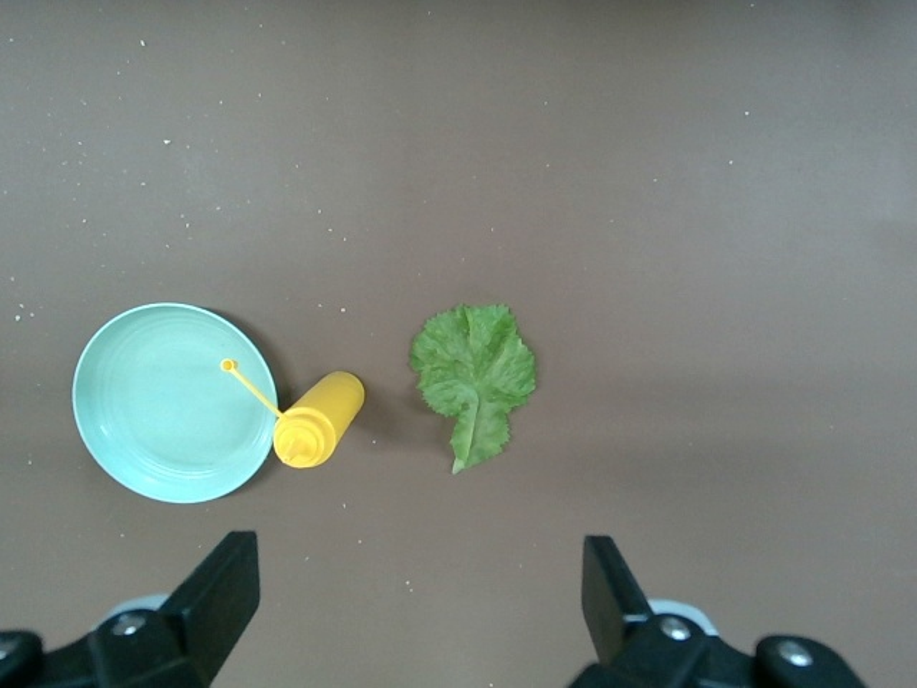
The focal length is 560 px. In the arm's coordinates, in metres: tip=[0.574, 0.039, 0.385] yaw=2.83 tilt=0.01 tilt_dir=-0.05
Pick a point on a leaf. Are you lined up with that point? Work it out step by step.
Leaf: at (473, 361)
Spot straight below the gripper: (452, 361)
Gap right in the picture ~ 0.020 m
Gap up in the picture ~ -0.001 m
Picture right, in the arm's axes = (cos(yaw), sin(yaw)) = (cos(2.83), sin(2.83)) = (-0.952, 0.307)
Picture up, in the arm's axes = (-sin(yaw), cos(yaw)) = (-0.307, -0.952)
Move = gap right * picture right + gap up * picture up = 0.020 * (-0.952, 0.307) + (-0.001) * (-0.307, -0.952) = (-0.019, 0.007) m
Goal = tip + move = (0.574, 0.039) + (-0.019, 0.007) = (0.555, 0.046) m
Length of the move = sqrt((-0.019)**2 + 0.007**2) = 0.02025 m
Lined up (within 0.02 m)? 0.02025 >= 0.02, so no
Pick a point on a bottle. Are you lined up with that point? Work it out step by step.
Bottle: at (310, 429)
Spot straight below the gripper: (452, 361)
Gap right in the picture ~ -0.101 m
Gap up in the picture ~ -0.028 m
Picture right, in the arm's axes = (cos(yaw), sin(yaw)) = (cos(2.83), sin(2.83)) = (-0.952, 0.307)
Picture up, in the arm's axes = (-sin(yaw), cos(yaw)) = (-0.307, -0.952)
Move = gap right * picture right + gap up * picture up = -0.101 * (-0.952, 0.307) + (-0.028) * (-0.307, -0.952) = (0.105, -0.004) m
Goal = tip + move = (0.574, 0.039) + (0.105, -0.004) = (0.679, 0.035) m
Length of the move = sqrt(0.105**2 + (-0.004)**2) = 0.105 m
Lined up (within 0.02 m)? 0.105 >= 0.02, so no
